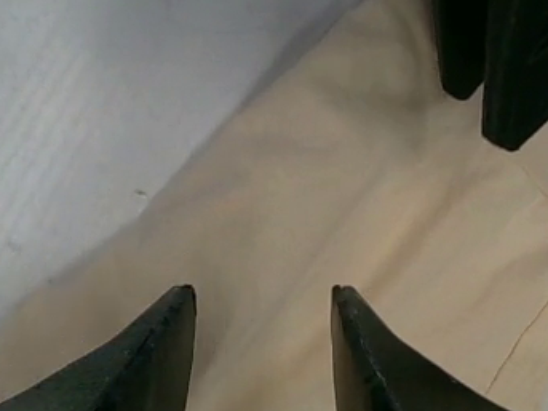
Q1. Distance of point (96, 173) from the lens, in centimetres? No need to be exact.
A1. 21 centimetres

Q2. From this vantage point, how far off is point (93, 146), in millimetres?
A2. 208 millimetres

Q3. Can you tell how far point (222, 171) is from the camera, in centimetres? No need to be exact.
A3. 22 centimetres

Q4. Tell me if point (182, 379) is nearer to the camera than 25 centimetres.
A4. yes

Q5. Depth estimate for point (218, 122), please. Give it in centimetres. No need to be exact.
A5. 22 centimetres

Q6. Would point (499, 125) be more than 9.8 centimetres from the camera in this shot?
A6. yes

